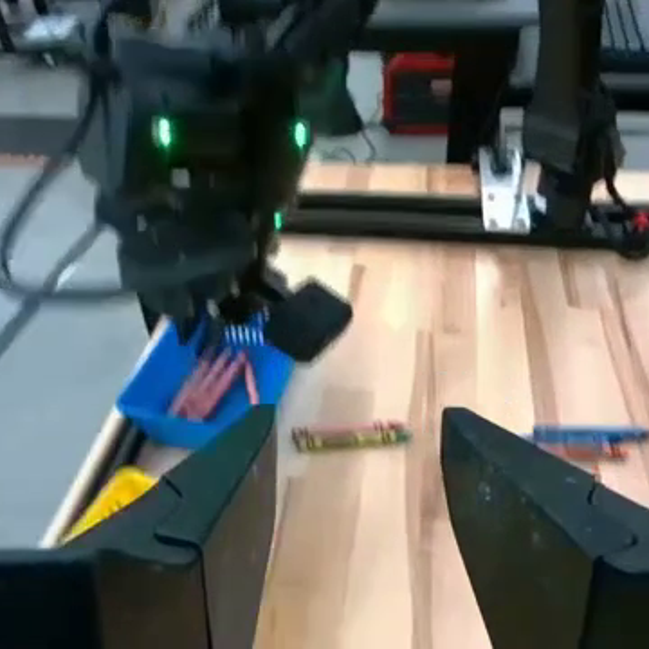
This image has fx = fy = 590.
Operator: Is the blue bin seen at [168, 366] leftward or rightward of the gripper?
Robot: left
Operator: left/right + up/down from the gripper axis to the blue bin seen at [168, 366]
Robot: 5in left, 6in down
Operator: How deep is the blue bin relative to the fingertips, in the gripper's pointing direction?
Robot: around 14in
